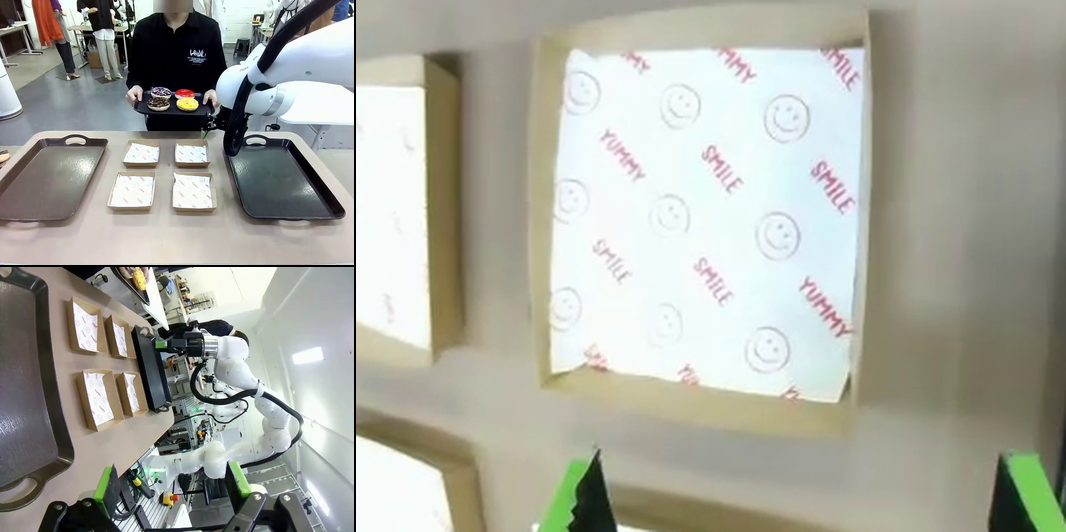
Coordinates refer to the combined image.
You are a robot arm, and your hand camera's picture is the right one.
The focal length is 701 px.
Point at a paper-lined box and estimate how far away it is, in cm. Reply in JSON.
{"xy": [705, 214], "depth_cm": 27.1}
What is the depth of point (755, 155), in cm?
26.1
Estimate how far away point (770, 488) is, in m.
0.278
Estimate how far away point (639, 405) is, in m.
0.277
